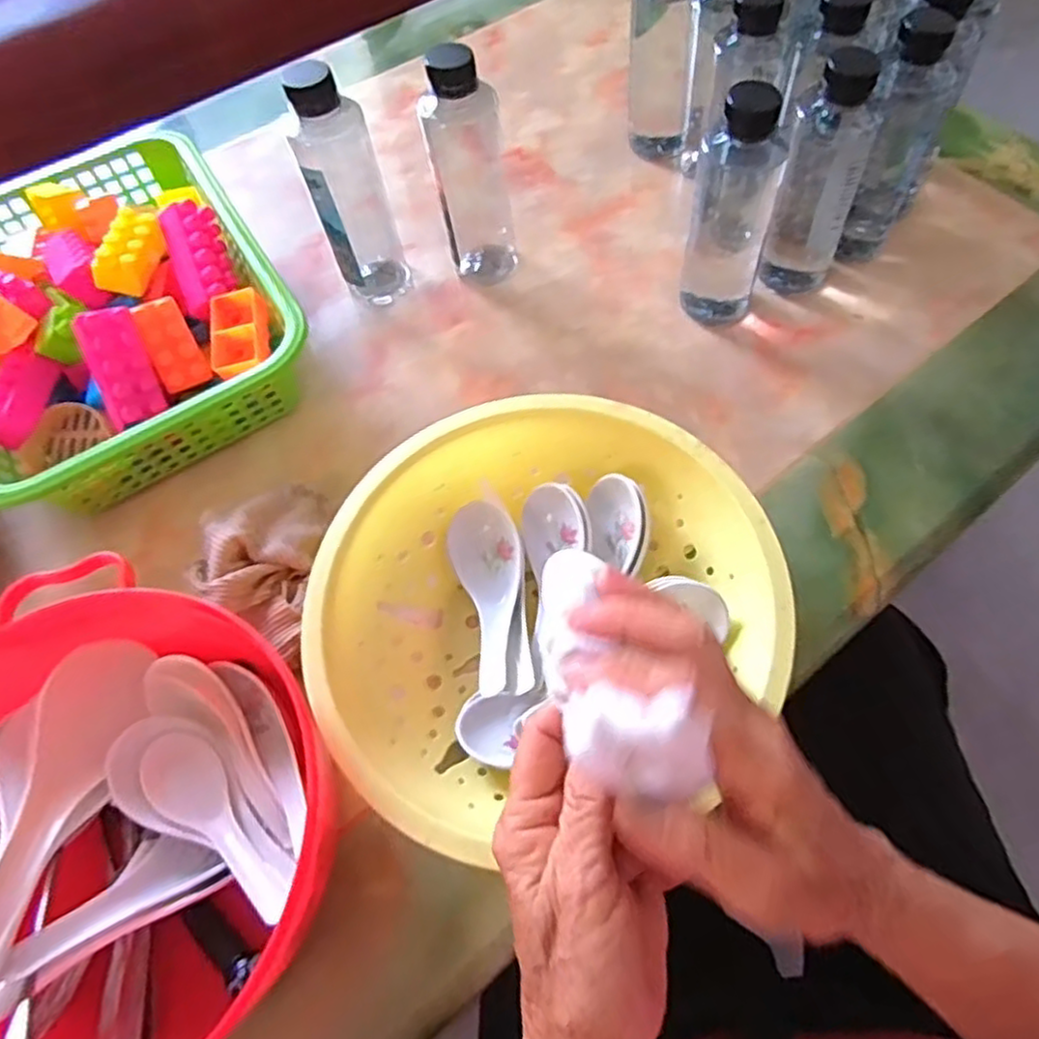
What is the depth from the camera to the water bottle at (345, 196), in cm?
51.5
